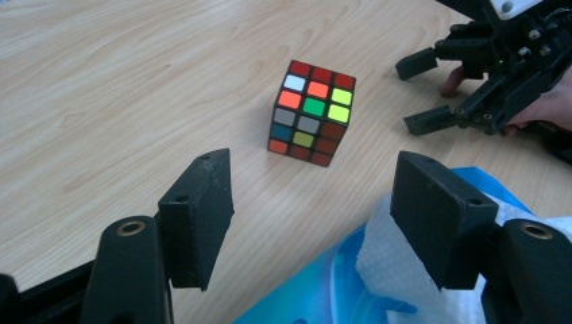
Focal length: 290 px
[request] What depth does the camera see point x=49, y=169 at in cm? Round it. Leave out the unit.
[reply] 22
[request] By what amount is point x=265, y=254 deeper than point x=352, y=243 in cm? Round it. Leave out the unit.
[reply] 5
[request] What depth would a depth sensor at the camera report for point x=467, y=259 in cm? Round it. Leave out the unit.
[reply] 7
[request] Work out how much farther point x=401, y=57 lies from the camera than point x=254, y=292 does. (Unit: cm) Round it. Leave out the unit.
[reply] 16
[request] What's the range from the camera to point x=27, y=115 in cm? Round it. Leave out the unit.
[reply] 24
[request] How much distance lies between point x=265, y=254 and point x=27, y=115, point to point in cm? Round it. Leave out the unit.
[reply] 23
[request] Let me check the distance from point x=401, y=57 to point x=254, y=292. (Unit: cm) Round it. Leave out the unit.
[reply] 32
